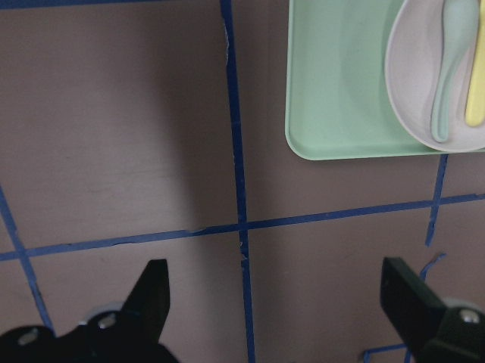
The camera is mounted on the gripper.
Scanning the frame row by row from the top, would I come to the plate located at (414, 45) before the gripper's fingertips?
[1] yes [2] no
[1] yes
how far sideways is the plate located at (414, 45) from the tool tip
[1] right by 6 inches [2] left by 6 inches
[1] right by 6 inches
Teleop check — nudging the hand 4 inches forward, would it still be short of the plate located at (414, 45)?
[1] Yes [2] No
[1] Yes
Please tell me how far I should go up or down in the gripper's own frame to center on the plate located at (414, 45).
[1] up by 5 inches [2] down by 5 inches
[1] up by 5 inches
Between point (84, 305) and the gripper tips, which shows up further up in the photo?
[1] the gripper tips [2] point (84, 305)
[1] the gripper tips
